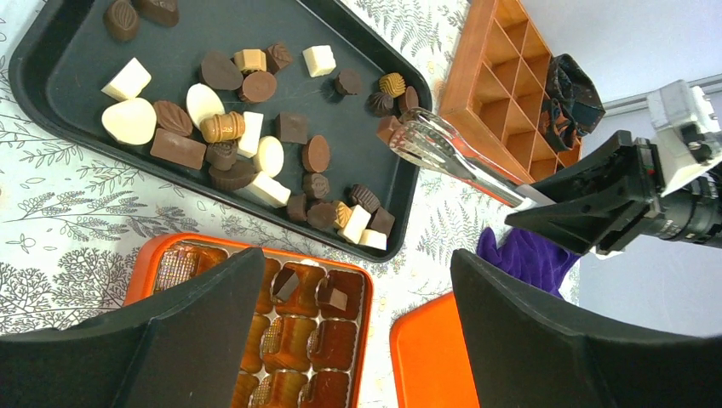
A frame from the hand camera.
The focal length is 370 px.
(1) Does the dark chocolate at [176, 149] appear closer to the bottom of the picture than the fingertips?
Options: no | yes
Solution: no
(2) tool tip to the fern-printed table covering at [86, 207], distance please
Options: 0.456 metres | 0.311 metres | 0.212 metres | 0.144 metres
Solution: 0.212 metres
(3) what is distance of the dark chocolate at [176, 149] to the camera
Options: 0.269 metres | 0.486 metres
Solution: 0.269 metres
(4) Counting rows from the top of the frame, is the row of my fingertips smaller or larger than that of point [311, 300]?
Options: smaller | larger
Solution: smaller
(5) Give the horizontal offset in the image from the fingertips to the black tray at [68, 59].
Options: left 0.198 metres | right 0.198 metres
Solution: left 0.198 metres
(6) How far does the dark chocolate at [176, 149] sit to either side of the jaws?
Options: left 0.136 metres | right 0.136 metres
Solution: left 0.136 metres
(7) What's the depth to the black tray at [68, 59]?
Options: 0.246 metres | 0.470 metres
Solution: 0.246 metres
